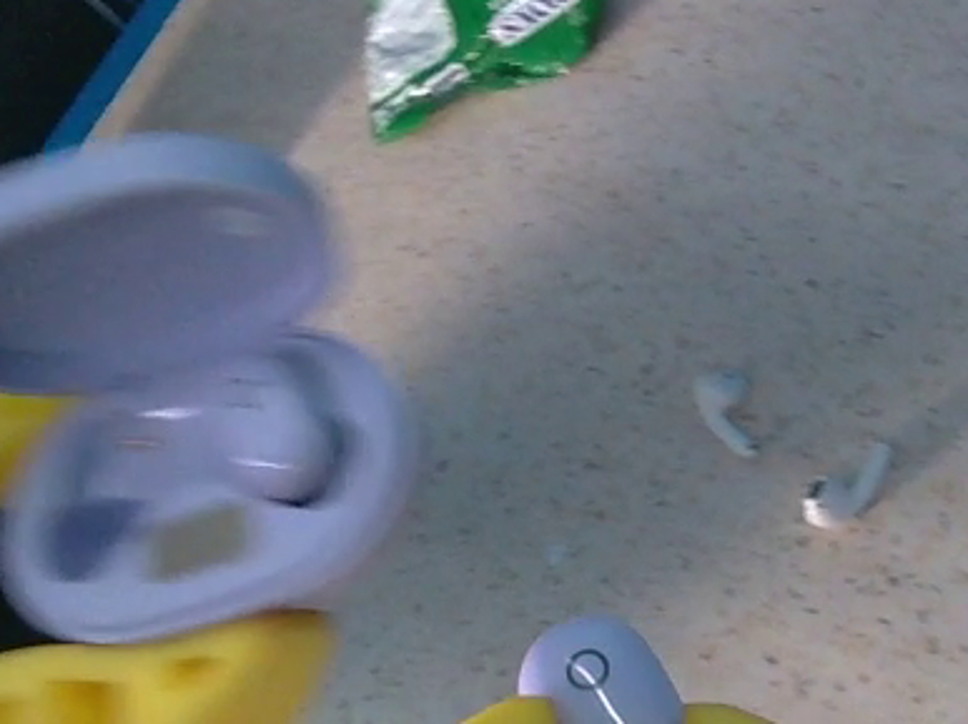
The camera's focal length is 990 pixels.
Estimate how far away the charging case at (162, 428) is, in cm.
12.2
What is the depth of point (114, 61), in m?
0.661
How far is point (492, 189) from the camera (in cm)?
42.1
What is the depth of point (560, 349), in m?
0.365
